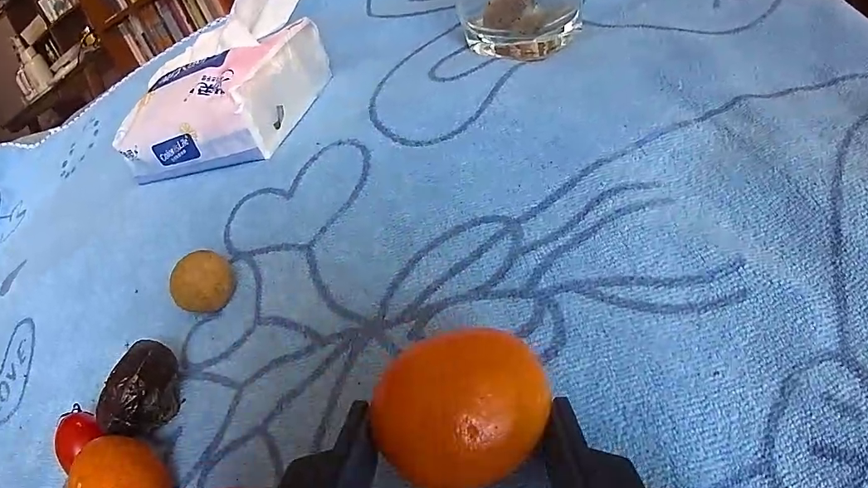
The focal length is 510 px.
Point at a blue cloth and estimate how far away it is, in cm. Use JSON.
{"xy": [789, 280], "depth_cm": 12.6}
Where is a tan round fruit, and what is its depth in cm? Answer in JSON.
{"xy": [204, 276], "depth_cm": 18.2}
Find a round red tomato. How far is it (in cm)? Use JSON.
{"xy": [75, 430], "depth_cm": 14.6}
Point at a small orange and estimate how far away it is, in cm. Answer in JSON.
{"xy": [462, 403], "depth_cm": 10.2}
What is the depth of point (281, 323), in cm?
17.6
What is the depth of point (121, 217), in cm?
27.2
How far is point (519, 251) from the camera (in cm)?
16.7
